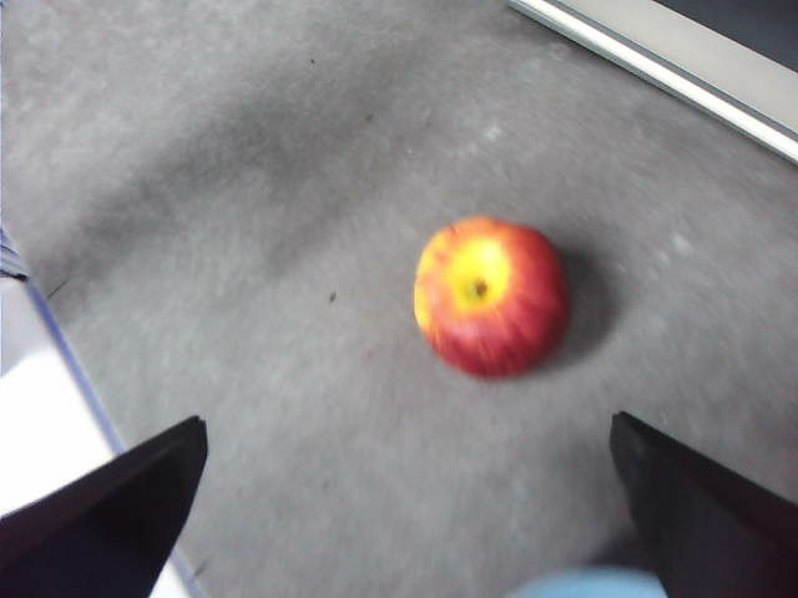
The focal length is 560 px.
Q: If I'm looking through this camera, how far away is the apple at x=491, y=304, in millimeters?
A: 235
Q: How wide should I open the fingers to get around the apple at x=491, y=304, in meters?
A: 0.067
